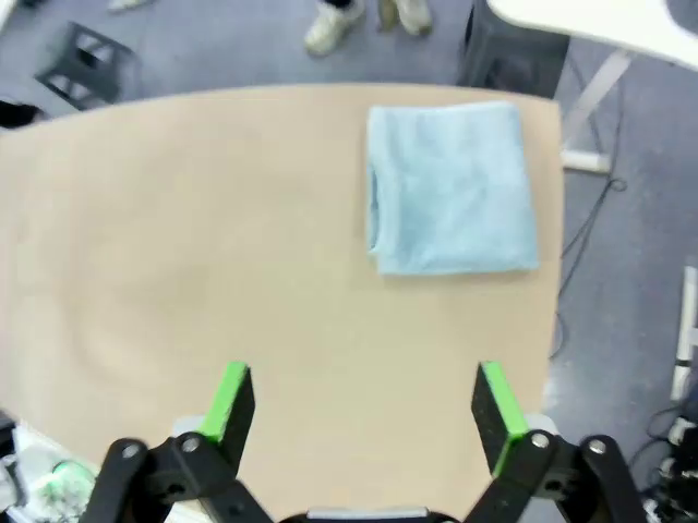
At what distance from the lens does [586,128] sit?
1.196m

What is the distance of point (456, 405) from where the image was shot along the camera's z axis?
0.410 metres

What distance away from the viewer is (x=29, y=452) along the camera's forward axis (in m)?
0.652

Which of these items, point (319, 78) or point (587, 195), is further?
point (319, 78)

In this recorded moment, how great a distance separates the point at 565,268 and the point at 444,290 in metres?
1.009

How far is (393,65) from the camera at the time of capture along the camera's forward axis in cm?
133.3

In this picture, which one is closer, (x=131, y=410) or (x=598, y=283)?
(x=131, y=410)

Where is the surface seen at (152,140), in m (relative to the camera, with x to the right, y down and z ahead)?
(-0.284, -0.187, 0.499)

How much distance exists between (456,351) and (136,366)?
1.391 ft

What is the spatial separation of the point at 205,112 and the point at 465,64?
93.7cm

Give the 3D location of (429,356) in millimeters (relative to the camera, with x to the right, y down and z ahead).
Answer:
(85, 94, 418)

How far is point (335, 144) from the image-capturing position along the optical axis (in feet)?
1.468

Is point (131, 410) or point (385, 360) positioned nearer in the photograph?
point (385, 360)

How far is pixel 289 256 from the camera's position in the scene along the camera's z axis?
452mm

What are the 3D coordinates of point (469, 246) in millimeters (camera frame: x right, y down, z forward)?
(121, -24, 390)

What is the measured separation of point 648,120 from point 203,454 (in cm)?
170.6

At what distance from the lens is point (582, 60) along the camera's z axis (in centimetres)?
118.9

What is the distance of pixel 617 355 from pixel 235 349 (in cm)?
130.0

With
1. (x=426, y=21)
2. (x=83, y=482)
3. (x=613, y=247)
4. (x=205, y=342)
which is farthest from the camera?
(x=426, y=21)

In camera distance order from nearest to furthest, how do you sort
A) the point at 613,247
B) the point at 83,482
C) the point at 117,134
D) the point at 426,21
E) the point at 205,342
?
the point at 205,342 < the point at 117,134 < the point at 83,482 < the point at 613,247 < the point at 426,21

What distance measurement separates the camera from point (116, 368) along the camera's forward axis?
0.497 m

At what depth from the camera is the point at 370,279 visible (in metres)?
0.434

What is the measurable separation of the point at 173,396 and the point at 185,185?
280 millimetres
